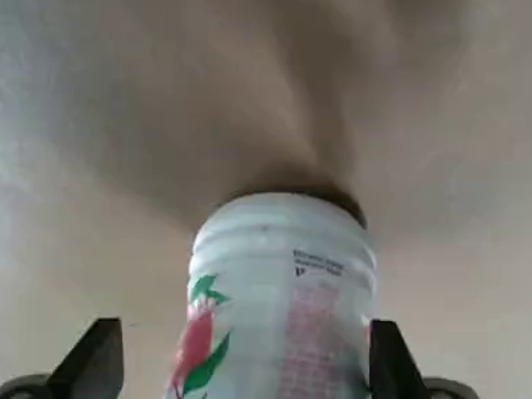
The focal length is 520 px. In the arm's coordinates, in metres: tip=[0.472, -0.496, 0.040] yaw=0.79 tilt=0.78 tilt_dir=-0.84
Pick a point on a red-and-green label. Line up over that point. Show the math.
Red-and-green label: pixel (281, 321)
Spot straight below the gripper: (260, 206)
Gap right in the image ≈ 0.011 m
Gap up in the image ≈ 0.018 m (measured in the arm's xy plane; from this camera angle, the point appears below the landing spot)
Image right, in the arm's axes = (cos(yaw), sin(yaw)) = (cos(0.79), sin(0.79)) = (0.704, 0.710)
Image up, in the arm's axes = (-sin(yaw), cos(yaw)) = (-0.710, 0.704)
Move = gap right · image right + gap up · image up = 0.011 · (0.704, 0.710) + 0.018 · (-0.710, 0.704) = (-0.005, 0.020) m
Target = tip + move = (0.472, -0.496) + (-0.005, 0.020) = (0.467, -0.476) m
Length of the move = √((-0.005)² + 0.020²) = 0.021 m
Lined up before moving (within 0.02 m)? 0.021 ≥ 0.02, so no
